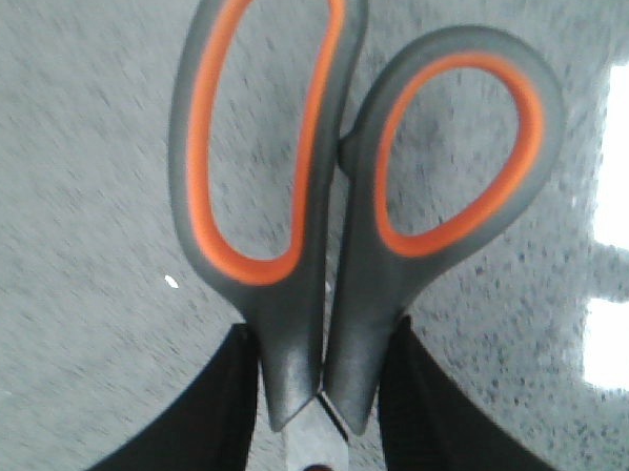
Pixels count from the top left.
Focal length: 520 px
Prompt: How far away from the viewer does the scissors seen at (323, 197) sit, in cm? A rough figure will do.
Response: 10 centimeters.

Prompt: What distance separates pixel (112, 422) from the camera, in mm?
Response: 301 millimeters.

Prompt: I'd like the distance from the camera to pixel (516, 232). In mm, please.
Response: 216 millimeters.

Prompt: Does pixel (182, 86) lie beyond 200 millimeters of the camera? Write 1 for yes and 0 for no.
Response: 0

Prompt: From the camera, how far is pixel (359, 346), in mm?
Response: 111 millimeters.

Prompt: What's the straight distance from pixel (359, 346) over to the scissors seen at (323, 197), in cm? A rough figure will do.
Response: 3 centimeters.

